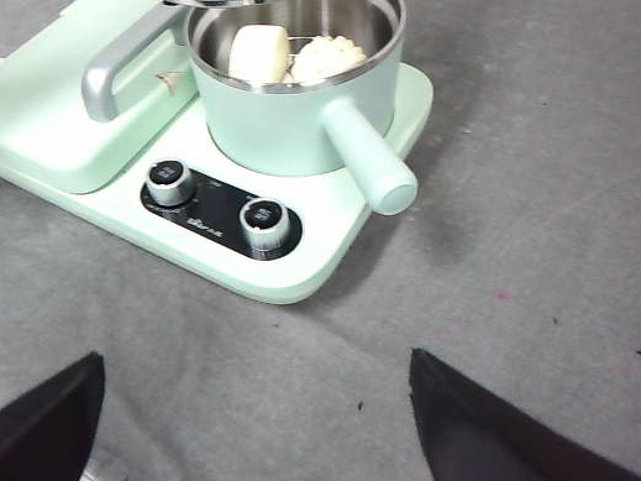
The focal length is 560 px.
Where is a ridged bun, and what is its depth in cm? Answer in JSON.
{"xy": [330, 61], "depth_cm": 40.8}
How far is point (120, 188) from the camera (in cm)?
43.2
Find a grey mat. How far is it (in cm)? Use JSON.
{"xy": [541, 189], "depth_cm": 45.3}
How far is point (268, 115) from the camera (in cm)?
37.5
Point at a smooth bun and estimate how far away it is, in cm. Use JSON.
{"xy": [259, 52], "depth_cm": 41.3}
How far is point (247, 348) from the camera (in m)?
0.40
